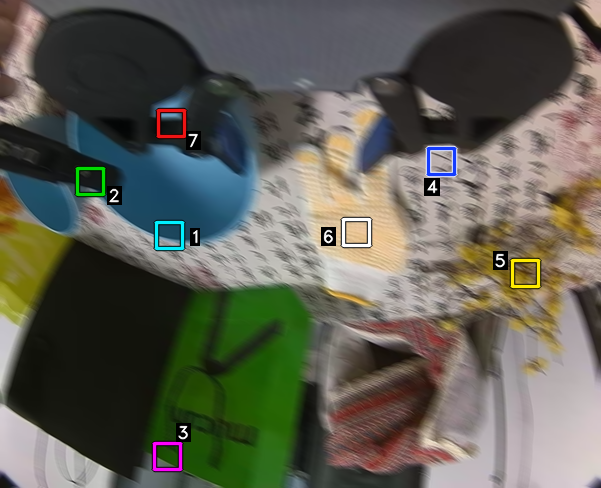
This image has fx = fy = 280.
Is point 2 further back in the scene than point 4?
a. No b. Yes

a.

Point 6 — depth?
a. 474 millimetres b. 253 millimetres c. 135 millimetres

b.

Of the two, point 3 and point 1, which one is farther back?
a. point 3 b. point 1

a.

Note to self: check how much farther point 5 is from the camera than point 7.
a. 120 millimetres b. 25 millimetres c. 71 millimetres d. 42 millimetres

a.

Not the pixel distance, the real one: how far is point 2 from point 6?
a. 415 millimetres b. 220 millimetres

b.

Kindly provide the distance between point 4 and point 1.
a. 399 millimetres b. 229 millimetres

b.

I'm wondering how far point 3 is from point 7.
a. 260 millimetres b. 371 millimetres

b.

